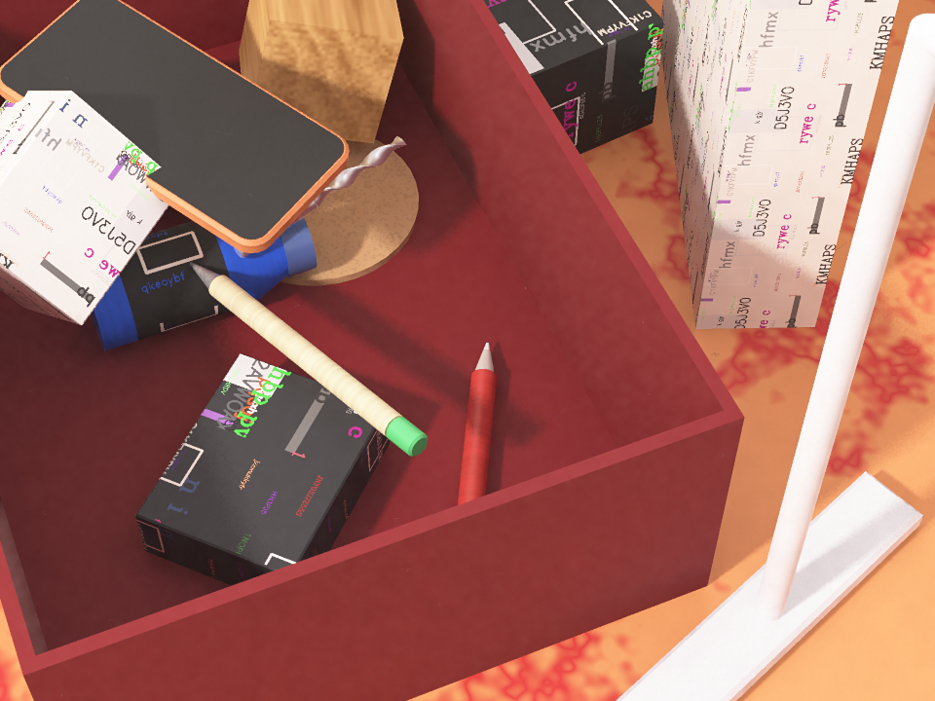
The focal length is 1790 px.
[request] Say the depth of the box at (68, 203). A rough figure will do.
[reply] 71 cm
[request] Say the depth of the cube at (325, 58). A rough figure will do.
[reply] 81 cm
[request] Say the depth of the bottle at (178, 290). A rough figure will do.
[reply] 77 cm
